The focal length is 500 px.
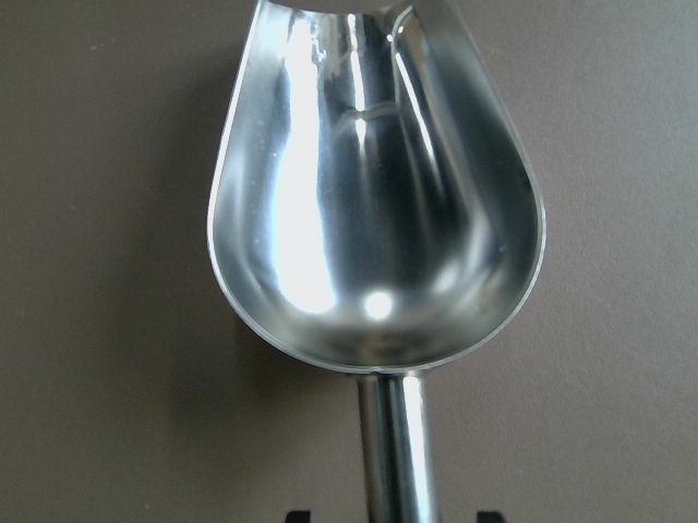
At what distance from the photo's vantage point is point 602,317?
18.2 cm

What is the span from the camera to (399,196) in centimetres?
17.2

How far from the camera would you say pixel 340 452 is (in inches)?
6.84

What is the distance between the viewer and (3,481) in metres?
0.172

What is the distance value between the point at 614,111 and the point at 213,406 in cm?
18.8

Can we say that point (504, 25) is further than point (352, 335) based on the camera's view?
Yes

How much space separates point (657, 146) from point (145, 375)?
0.210m

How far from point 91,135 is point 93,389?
0.317 ft

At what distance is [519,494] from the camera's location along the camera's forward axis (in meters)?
0.171

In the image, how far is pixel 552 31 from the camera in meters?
0.204

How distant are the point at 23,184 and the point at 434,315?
162 mm

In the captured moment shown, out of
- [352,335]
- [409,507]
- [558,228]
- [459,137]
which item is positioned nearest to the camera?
[409,507]

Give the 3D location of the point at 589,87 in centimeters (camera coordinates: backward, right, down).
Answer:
(-19.9, 9.5, -6.8)

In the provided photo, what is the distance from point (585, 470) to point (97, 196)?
7.95 inches

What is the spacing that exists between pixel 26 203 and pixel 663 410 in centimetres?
24.5

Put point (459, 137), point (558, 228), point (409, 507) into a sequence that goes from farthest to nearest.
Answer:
point (558, 228), point (459, 137), point (409, 507)

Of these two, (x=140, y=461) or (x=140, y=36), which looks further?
(x=140, y=36)

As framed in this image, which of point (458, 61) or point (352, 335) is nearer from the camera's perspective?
point (352, 335)

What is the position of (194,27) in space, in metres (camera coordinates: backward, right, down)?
(-0.205, -0.063, -0.094)

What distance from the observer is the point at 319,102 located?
0.591ft

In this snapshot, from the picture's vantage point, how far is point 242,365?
0.179 m

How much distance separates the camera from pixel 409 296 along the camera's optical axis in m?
0.156

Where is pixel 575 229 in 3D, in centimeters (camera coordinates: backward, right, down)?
(-18.9, 8.4, -1.1)
